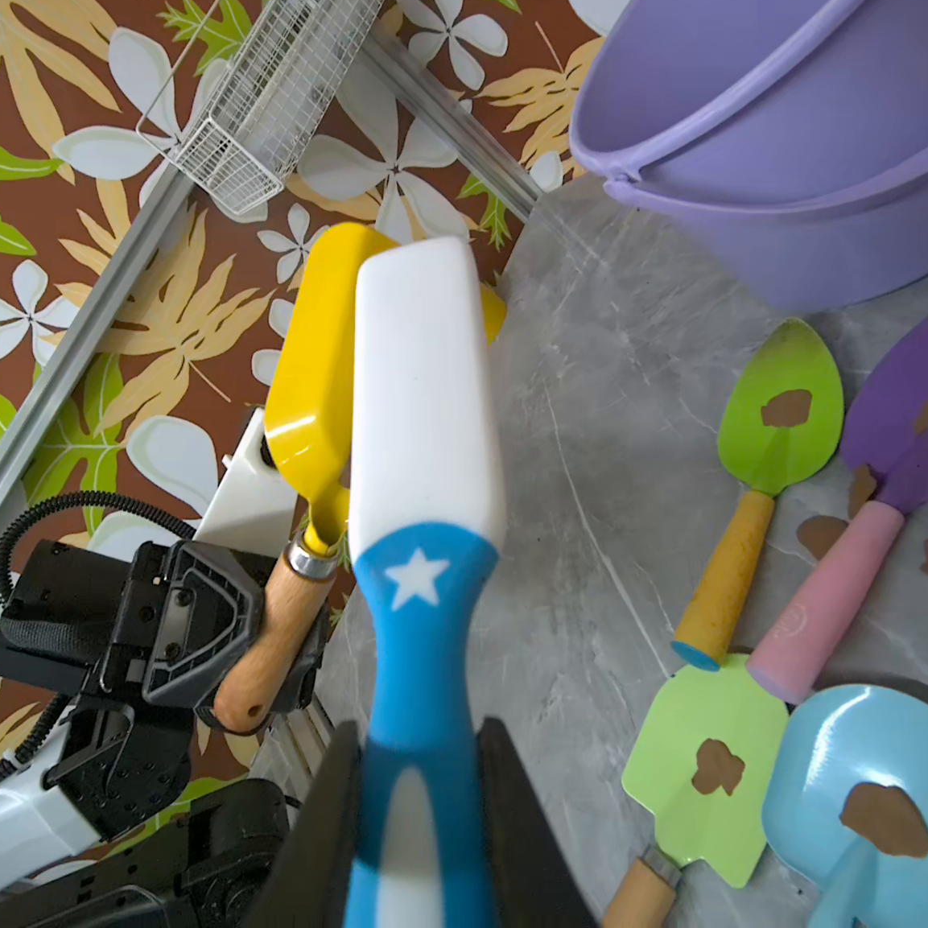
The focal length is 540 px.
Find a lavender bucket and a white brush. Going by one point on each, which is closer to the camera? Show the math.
Lavender bucket: pixel (855, 129), depth ~ 24.6 cm
White brush: pixel (424, 398), depth ~ 12.6 cm
Depths: 12.6 < 24.6
Answer: white brush
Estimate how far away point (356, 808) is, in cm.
7.8
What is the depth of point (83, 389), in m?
0.597
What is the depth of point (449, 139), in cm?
77.5
